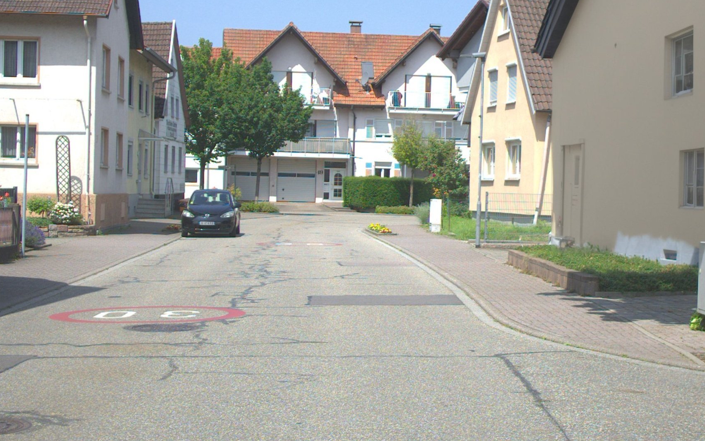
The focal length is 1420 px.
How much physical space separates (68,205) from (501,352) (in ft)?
92.5

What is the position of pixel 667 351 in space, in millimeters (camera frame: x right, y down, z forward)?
(3012, 1244, 13518)

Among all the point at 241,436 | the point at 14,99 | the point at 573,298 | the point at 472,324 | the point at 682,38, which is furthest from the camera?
the point at 14,99

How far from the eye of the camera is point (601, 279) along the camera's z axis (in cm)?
1946

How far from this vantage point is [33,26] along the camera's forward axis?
4097 centimetres

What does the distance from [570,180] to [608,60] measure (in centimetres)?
2136

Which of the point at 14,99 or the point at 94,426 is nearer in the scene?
the point at 94,426

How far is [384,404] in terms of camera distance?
1020 centimetres

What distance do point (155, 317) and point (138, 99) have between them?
31179mm

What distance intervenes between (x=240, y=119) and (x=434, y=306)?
53.4 m

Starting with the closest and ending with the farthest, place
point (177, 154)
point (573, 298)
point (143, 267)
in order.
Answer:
point (573, 298)
point (143, 267)
point (177, 154)

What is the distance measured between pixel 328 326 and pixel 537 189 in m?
34.4

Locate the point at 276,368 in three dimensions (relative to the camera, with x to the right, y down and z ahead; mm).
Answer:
(-661, 1275, 12359)

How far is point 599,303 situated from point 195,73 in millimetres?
51659

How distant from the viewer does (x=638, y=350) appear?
44.9 ft

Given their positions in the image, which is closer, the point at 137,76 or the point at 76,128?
the point at 76,128

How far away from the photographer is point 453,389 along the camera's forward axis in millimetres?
11034

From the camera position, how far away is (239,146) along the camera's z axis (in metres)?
75.0

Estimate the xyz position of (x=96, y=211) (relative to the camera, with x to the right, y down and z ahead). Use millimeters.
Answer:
(-7398, -257, 41013)

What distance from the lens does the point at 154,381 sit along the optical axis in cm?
1141

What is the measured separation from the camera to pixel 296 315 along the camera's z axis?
56.8 feet

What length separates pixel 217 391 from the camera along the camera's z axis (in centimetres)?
1084

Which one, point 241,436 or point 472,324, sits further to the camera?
point 472,324
